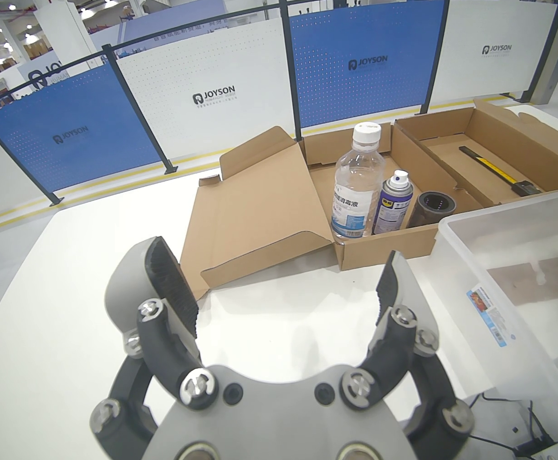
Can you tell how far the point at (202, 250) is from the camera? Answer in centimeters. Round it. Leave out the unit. 40
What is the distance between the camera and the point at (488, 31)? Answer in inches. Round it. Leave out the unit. 75
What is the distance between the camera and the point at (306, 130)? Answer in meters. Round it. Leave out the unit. 2.44
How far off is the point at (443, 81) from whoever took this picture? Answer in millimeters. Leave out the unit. 2222
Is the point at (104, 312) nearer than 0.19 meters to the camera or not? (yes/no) No.
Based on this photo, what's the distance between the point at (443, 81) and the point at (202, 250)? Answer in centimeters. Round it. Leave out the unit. 307
